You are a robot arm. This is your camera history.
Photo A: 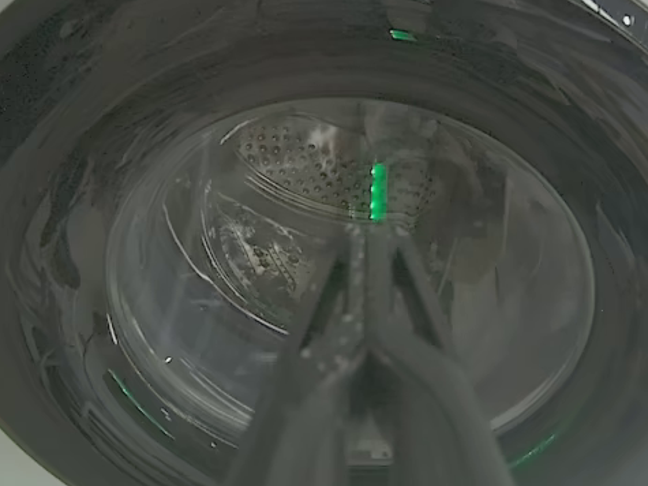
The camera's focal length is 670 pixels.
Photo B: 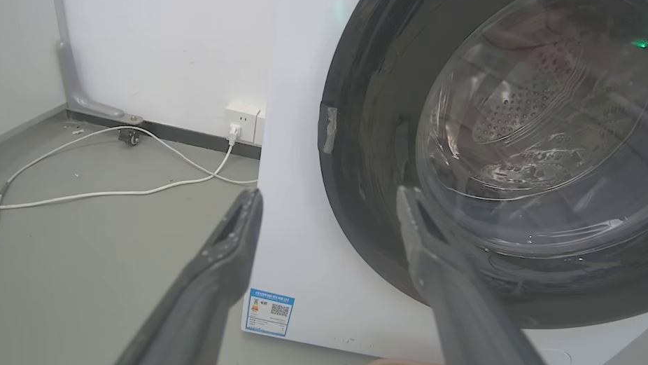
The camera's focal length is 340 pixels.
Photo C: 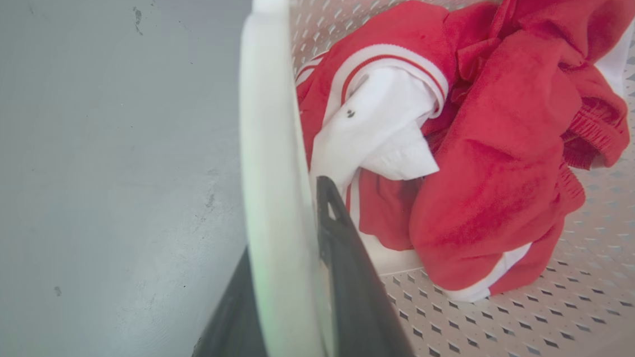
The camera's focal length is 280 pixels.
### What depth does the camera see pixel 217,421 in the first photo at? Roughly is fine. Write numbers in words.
five hundred nine millimetres

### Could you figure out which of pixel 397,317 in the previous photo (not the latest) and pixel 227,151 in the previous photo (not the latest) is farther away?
pixel 227,151 in the previous photo (not the latest)

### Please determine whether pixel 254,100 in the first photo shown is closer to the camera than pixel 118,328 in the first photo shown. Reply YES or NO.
YES

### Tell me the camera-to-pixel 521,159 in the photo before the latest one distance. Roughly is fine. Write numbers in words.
four hundred fifteen millimetres

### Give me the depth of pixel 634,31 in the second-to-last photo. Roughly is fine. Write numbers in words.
three hundred one millimetres

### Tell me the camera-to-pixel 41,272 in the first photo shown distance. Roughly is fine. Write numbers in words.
four hundred four millimetres

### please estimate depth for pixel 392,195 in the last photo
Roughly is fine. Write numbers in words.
two hundred nine millimetres

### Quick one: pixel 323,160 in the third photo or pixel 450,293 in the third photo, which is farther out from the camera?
pixel 450,293 in the third photo

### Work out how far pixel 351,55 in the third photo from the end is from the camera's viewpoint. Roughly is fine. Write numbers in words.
three hundred six millimetres

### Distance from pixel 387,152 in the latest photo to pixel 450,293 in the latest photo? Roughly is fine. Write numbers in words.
one hundred twenty-eight millimetres

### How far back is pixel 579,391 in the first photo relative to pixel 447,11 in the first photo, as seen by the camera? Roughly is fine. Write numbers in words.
one hundred forty-nine millimetres

